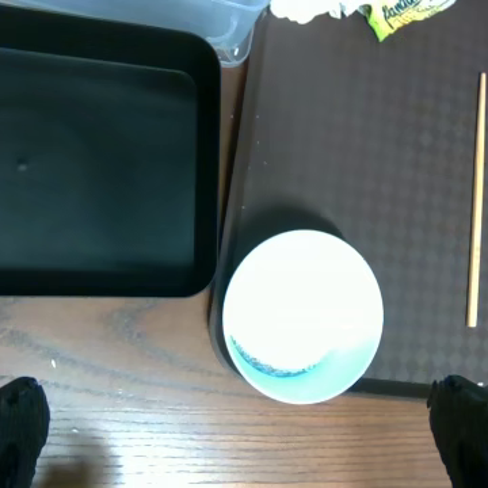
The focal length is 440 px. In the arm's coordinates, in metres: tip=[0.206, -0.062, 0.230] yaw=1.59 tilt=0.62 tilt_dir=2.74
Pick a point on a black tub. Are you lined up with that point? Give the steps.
Black tub: pixel (8, 126)
Spot straight below the gripper: (144, 322)
Gap right in the image ~ -0.098 m
Gap up in the image ~ 0.137 m
Image right, in the arm's axes = (cos(yaw), sin(yaw)) = (cos(1.59), sin(1.59)) = (-0.019, 1.000)
Image up, in the arm's axes = (-sin(yaw), cos(yaw)) = (-1.000, -0.019)
Move = gap right * image right + gap up * image up = -0.098 * (-0.019, 1.000) + 0.137 * (-1.000, -0.019) = (-0.135, -0.101) m
Target = tip + move = (0.206, -0.062) + (-0.135, -0.101) = (0.071, -0.163) m
Length of the move = sqrt((-0.135)**2 + (-0.101)**2) = 0.169 m
Lined up (within 0.02 m)? 0.169 >= 0.02, so no
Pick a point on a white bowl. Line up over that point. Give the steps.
White bowl: pixel (304, 304)
Spot straight below the gripper: (144, 322)
Gap right in the image ~ 0.120 m
Gap up in the image ~ 0.013 m
Image right, in the arm's axes = (cos(yaw), sin(yaw)) = (cos(1.59), sin(1.59)) = (-0.019, 1.000)
Image up, in the arm's axes = (-sin(yaw), cos(yaw)) = (-1.000, -0.019)
Move = gap right * image right + gap up * image up = 0.120 * (-0.019, 1.000) + 0.013 * (-1.000, -0.019) = (-0.015, 0.120) m
Target = tip + move = (0.206, -0.062) + (-0.015, 0.120) = (0.191, 0.058) m
Length of the move = sqrt((-0.015)**2 + 0.120**2) = 0.121 m
Already lined up (within 0.02 m)? 0.121 >= 0.02, so no
